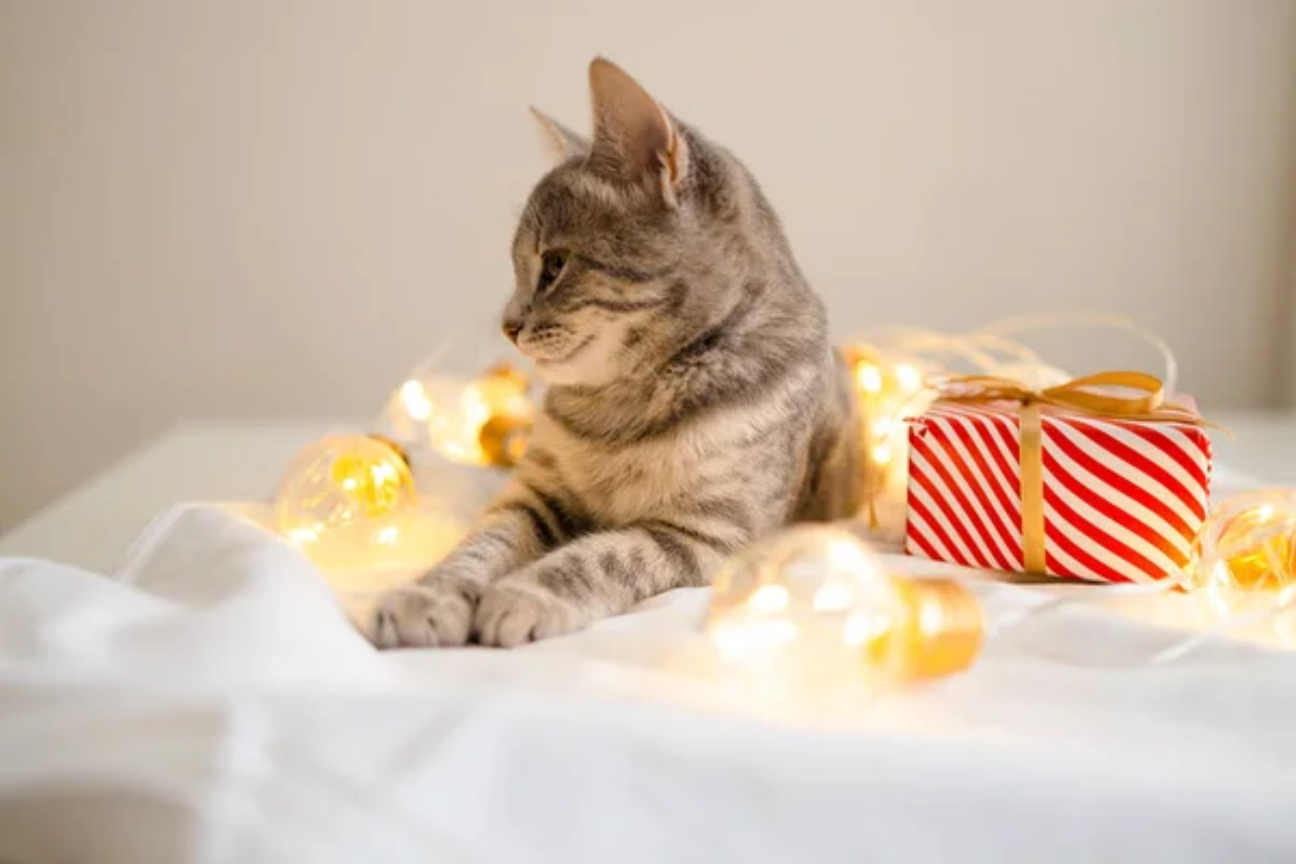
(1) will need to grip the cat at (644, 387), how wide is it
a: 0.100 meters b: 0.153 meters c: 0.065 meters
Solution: b
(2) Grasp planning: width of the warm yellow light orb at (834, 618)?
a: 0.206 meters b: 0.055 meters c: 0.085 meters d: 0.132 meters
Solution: b
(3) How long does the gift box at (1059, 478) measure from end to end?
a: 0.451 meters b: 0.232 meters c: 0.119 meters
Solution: c
